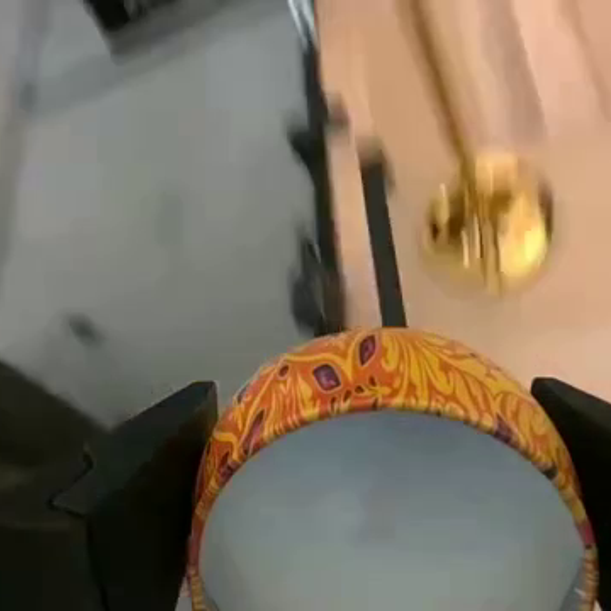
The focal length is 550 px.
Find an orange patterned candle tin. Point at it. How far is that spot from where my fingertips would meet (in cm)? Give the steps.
Where the fingertips would meet: pixel (369, 402), depth ≈ 10.9 cm
Orange patterned candle tin: pixel (387, 501), depth ≈ 7.9 cm
Forward = object depth - fingertip depth = 7.9 - 10.9 = -3.0 cm
Right of the fingertips ≈ 0.0 cm
Down from the fingertips ≈ 0.9 cm
Total distance = sqrt(forward^2 + right^2 + down^2) = sqrt((-3.0)^2 + 0.0^2 + 0.9^2) = 3.1 cm
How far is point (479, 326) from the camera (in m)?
0.27
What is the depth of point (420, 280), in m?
0.29
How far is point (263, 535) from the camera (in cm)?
8.1
